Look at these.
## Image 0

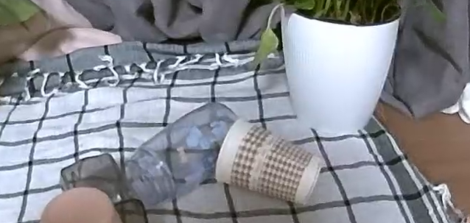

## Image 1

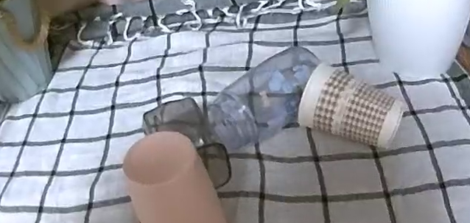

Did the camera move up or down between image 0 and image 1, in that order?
Down.
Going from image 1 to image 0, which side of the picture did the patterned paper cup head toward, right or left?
Left.
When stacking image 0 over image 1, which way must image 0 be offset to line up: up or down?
Up.
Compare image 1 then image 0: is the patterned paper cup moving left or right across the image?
Left.
